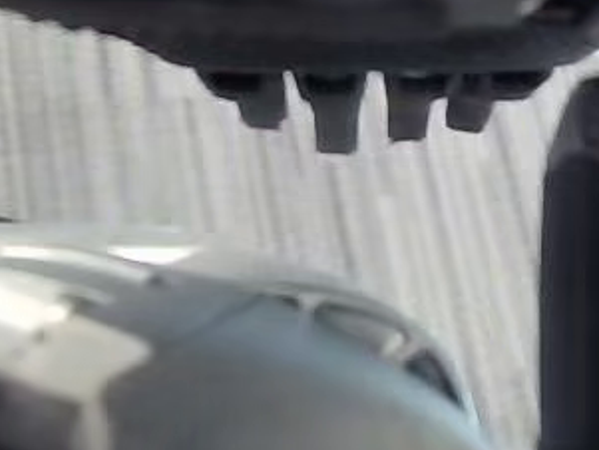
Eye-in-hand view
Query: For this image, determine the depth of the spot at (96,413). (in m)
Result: 0.096 meters
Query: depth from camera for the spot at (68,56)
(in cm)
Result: 57.2 centimeters
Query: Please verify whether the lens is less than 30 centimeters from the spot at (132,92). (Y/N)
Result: N
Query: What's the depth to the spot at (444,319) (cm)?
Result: 64.8 centimeters
